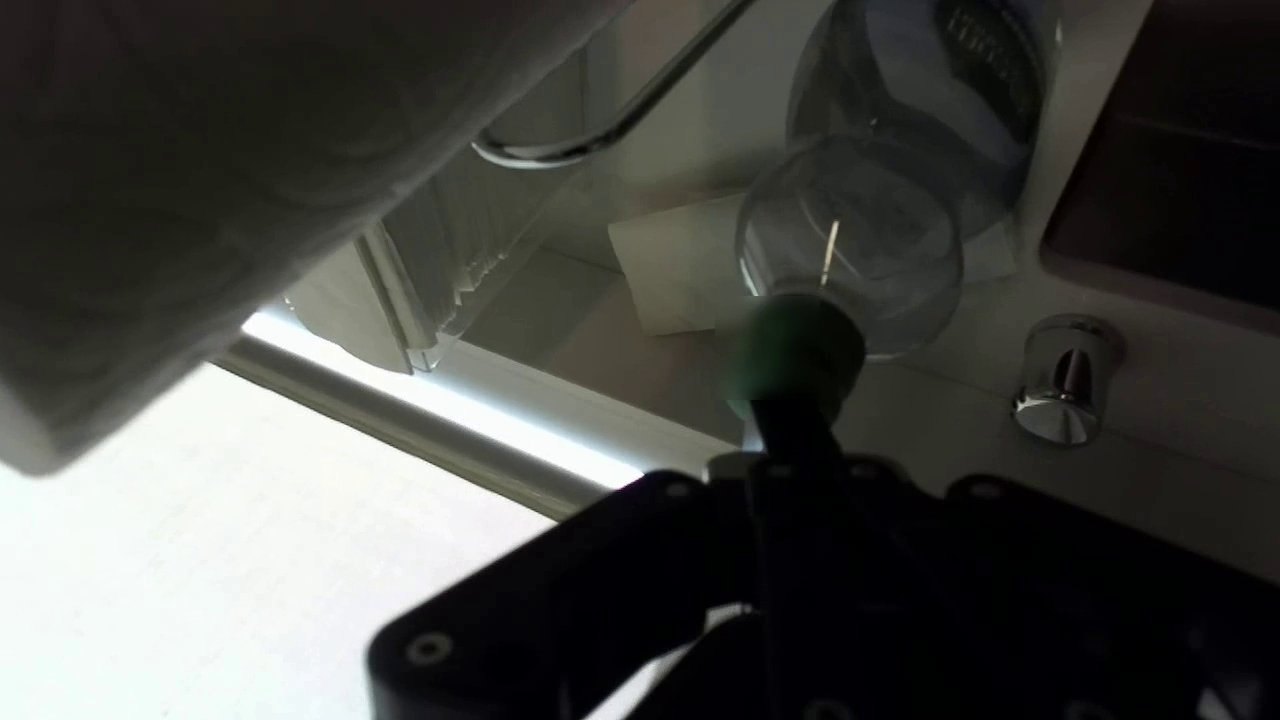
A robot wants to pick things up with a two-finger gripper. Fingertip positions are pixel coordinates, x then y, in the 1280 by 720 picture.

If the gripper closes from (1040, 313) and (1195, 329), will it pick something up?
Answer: No

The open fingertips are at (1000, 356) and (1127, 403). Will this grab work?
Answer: Yes

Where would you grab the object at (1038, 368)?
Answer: [[997, 369], [1133, 389]]

